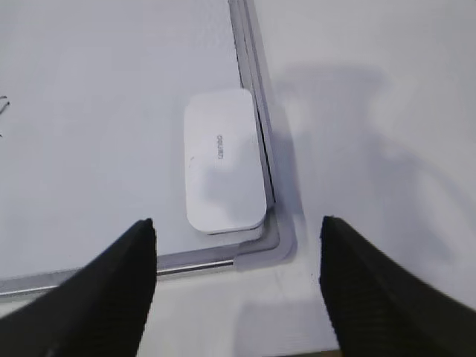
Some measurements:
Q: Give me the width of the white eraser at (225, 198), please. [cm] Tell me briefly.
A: The span of the white eraser at (225, 198) from edge to edge is 5.7 cm.
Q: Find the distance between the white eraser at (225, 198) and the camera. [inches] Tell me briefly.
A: From where the picture was taken, the white eraser at (225, 198) is about 10.3 in away.
